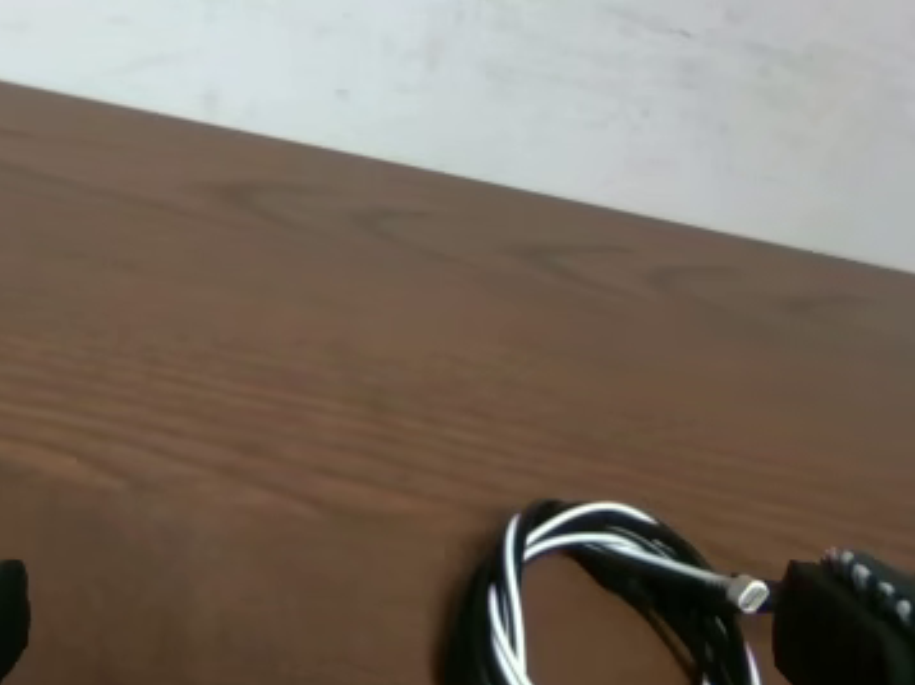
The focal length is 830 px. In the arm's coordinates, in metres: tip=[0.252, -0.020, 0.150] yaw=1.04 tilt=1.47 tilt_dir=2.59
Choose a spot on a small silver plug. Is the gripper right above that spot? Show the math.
Small silver plug: at (750, 594)
Spot straight below the gripper: below the image
Gap right in the image ≈ 0.161 m
Gap up in the image ≈ 0.135 m
Image right, in the arm's axes = (cos(yaw), sin(yaw)) = (cos(1.04), sin(1.04)) = (0.506, 0.862)
Image up, in the arm's axes = (-sin(yaw), cos(yaw)) = (-0.862, 0.506)
Move = gap right * image right + gap up * image up = 0.161 * (0.506, 0.862) + 0.135 * (-0.862, 0.506) = (-0.035, 0.207) m
New position = tip + move = (0.252, -0.020) + (-0.035, 0.207) = (0.217, 0.187) m
Length of the move = sqrt((-0.035)^2 + 0.207^2) = 0.210 m
Lined up (within 0.02 m)? 0.210 >= 0.02, so no
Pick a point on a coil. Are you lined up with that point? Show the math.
Coil: at (499, 637)
Spot straight below the gripper: below the image
Gap right in the image ≈ 0.065 m
Gap up in the image ≈ 0.104 m
Image right, in the arm's axes = (cos(yaw), sin(yaw)) = (cos(1.04), sin(1.04)) = (0.506, 0.862)
Image up, in the arm's axes = (-sin(yaw), cos(yaw)) = (-0.862, 0.506)
Move = gap right * image right + gap up * image up = 0.065 * (0.506, 0.862) + 0.104 * (-0.862, 0.506) = (-0.057, 0.109) m
New position = tip + move = (0.252, -0.020) + (-0.057, 0.109) = (0.195, 0.089) m
Length of the move = sqrt((-0.057)^2 + 0.109^2) = 0.123 m
Lined up (within 0.02 m)? 0.123 >= 0.02, so no
